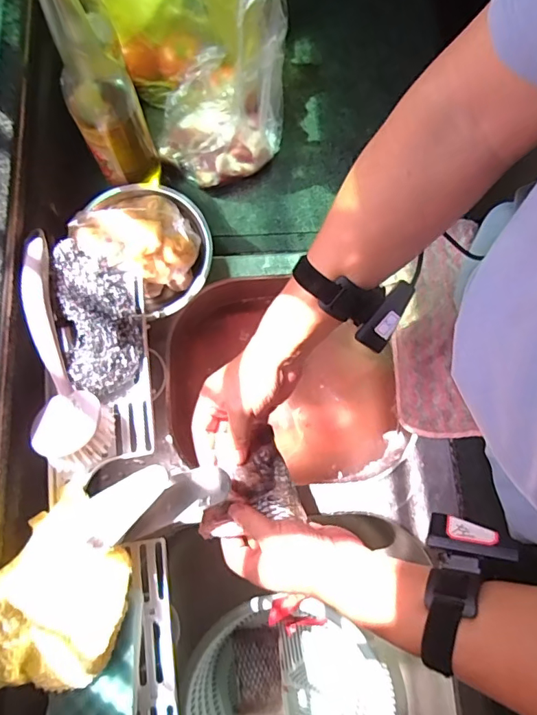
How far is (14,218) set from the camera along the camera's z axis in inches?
18.22

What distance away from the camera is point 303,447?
659mm

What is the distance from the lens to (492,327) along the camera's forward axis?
367 millimetres

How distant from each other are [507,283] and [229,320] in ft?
1.311

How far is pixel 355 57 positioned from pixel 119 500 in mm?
680

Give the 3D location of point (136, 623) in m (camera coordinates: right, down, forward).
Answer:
(-0.119, 0.241, 0.428)

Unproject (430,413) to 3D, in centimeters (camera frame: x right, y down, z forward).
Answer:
(19.4, 6.7, 56.5)

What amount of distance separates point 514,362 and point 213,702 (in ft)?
2.031

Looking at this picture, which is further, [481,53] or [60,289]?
[60,289]

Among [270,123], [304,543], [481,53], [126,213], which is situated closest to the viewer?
[481,53]

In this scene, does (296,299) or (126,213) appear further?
(126,213)

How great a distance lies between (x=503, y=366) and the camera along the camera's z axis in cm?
35.4

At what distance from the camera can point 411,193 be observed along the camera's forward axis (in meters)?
0.354

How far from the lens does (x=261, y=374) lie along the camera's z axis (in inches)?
17.65

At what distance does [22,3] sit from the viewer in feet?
1.681

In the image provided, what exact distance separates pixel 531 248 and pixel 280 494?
1.028ft

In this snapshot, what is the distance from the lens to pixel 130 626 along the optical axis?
0.423 m

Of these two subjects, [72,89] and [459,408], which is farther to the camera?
[459,408]

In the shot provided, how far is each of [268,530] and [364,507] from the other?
0.168m

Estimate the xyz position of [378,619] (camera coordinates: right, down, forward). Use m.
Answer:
(0.082, 0.196, 0.353)

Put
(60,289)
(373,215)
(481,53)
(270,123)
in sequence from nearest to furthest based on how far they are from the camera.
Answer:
1. (481,53)
2. (373,215)
3. (60,289)
4. (270,123)

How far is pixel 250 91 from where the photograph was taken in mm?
578

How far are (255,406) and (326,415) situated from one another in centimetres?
25.0
